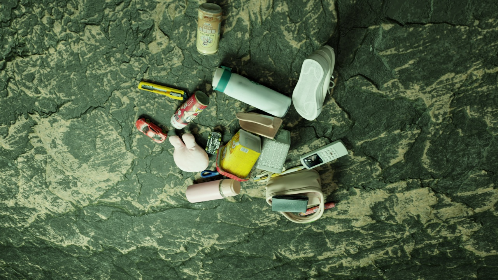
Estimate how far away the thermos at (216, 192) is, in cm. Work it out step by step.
Edge pixels: (185, 194), (240, 185)
Actual size parallel to the image plane ≈ 19.7 cm
Size in pixels = √((240 − 185)² + (194 − 185)²) = 56 px
Focal length ≈ 360 px
Depth = focal length × actual size / size in pixels = 360 × 19.7 / 56 = 126.6 cm
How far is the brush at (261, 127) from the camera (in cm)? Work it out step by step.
Edge pixels: (235, 114), (279, 128)
Actual size parallel to the image plane ≈ 13.4 cm
Size in pixels = √((279 − 235)² + (128 − 114)²) = 46 px
Depth = focal length × actual size / size in pixels = 360 × 13.4 / 46 = 104.9 cm
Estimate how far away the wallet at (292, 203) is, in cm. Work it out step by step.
Edge pixels: (271, 202), (307, 203)
Actual size parallel to the image plane ≈ 12.1 cm
Size in pixels = √((307 − 271)² + (203 − 202)²) = 36 px
Depth = focal length × actual size / size in pixels = 360 × 12.1 / 36 = 121.0 cm
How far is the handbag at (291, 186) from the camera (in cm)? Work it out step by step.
Edge pixels: (266, 196), (324, 196)
Actual size parallel to the image plane ≈ 20.4 cm
Size in pixels = 324 − 266 = 58 px
Depth = focal length × actual size / size in pixels = 360 × 20.4 / 58 = 126.6 cm
